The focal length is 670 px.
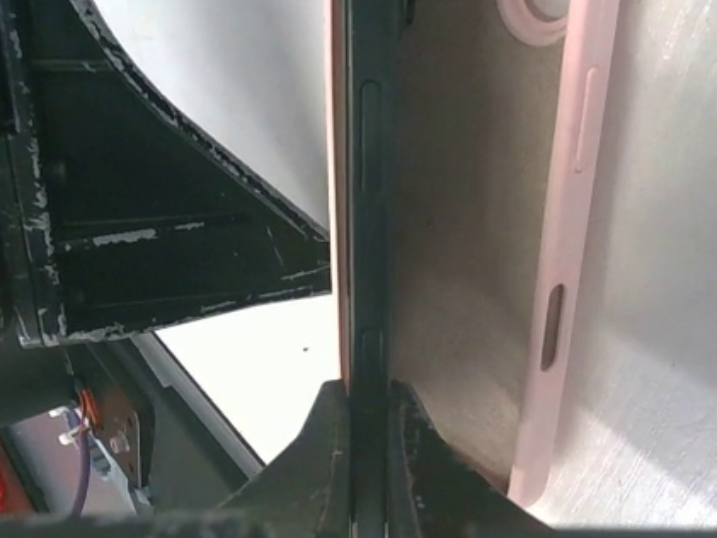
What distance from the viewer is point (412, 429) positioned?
4.29 inches

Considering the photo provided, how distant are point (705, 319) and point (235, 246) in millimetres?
112

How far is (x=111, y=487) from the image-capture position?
1.474ft

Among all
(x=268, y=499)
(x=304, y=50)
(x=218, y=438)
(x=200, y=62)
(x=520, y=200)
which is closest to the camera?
(x=268, y=499)

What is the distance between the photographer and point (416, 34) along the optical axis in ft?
0.516

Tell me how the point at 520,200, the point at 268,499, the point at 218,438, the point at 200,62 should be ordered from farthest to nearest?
the point at 218,438
the point at 200,62
the point at 520,200
the point at 268,499

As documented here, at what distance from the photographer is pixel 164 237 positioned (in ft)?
0.544

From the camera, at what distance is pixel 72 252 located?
0.156 metres

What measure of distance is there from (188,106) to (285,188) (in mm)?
62

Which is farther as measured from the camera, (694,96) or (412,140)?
(412,140)

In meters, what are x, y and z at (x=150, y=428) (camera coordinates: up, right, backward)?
(-0.086, -0.111, -0.354)

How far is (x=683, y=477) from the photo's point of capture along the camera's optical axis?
13.1cm

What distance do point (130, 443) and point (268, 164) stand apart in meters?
0.223

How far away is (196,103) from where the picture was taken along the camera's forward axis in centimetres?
24.5

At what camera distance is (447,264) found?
16.7 centimetres

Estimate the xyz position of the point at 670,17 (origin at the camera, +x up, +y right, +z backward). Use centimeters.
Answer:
(4.3, 5.4, -11.6)

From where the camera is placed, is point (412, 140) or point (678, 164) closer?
point (678, 164)

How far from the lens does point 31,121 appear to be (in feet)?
0.462

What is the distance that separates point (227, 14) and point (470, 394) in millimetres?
141

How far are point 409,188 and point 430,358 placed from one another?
46 mm

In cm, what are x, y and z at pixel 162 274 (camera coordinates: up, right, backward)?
(-0.2, -4.9, -16.8)

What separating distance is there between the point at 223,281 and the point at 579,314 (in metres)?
0.090

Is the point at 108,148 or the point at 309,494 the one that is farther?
the point at 108,148
